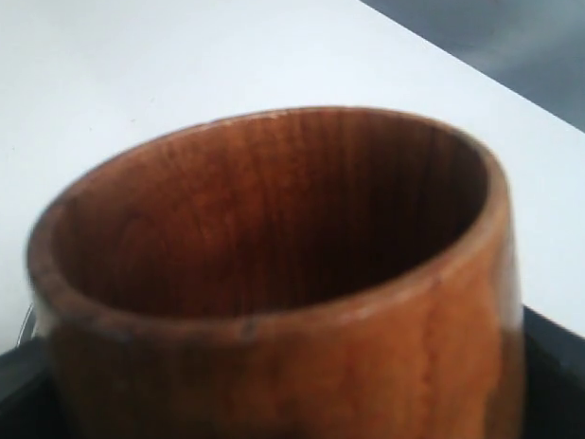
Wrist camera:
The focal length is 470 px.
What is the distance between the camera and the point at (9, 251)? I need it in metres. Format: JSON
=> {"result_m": 0.34}
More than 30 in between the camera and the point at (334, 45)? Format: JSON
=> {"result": false}
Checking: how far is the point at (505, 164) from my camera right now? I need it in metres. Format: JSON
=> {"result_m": 0.35}
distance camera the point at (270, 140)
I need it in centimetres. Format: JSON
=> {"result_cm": 11}
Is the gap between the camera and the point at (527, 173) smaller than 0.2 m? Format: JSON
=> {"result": false}
